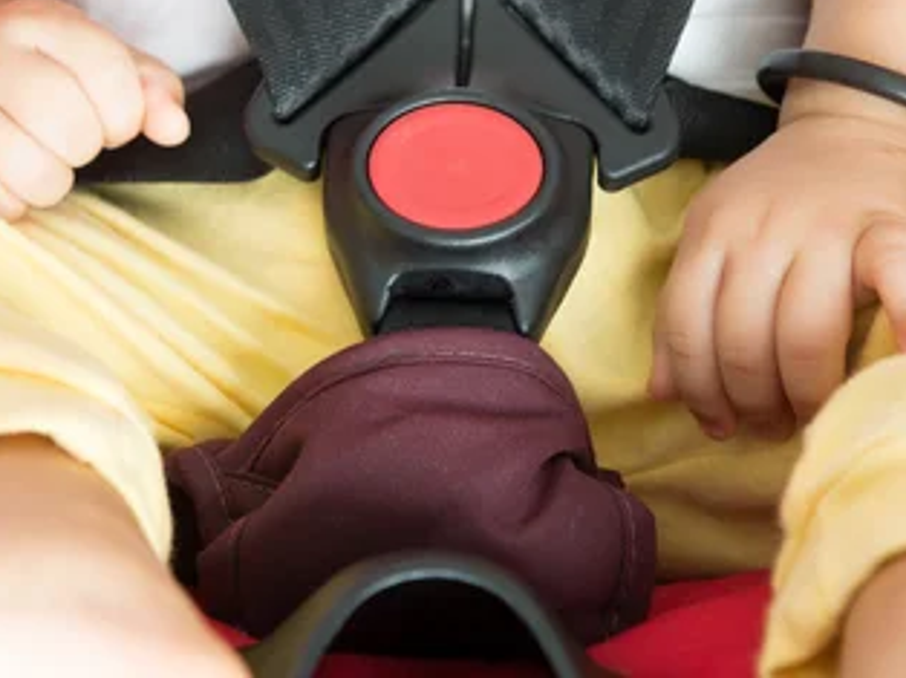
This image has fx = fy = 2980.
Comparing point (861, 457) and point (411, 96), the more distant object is point (411, 96).
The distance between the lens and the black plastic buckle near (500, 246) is 0.533 m.
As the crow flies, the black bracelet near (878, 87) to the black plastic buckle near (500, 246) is 0.078 m.
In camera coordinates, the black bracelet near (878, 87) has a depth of 0.549 m.
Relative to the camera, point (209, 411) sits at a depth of 0.556 m.
